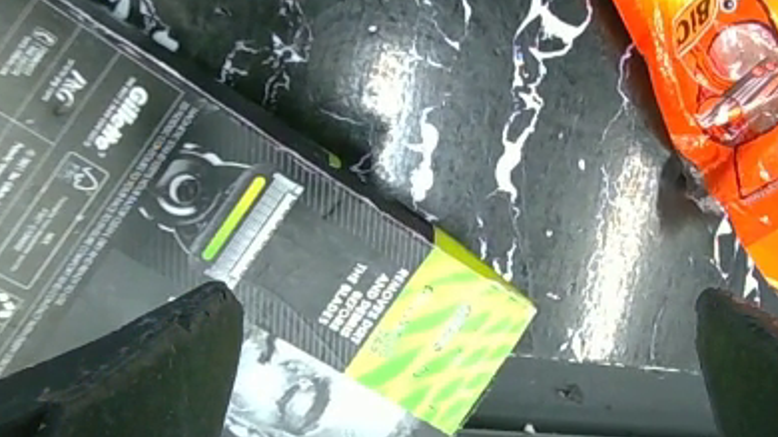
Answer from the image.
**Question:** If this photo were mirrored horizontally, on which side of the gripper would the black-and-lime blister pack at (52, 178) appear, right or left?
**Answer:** Right.

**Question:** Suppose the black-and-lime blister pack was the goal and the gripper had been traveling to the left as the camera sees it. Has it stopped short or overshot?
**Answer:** Stopped short.

